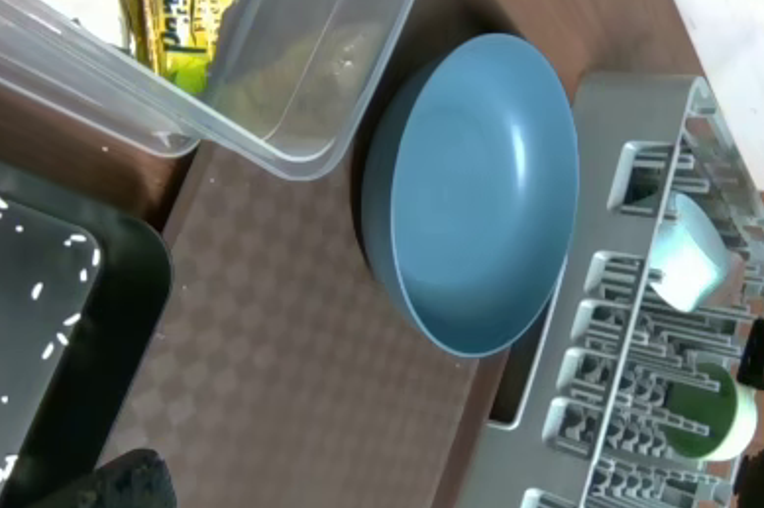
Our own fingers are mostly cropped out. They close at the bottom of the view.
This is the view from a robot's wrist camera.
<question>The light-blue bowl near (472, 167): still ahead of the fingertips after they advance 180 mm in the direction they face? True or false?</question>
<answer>true</answer>
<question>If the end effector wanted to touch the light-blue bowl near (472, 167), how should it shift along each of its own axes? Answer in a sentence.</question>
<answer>You'd move 14 mm right, 68 mm down and 359 mm forward.</answer>
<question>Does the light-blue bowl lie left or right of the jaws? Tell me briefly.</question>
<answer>Looks like right.</answer>
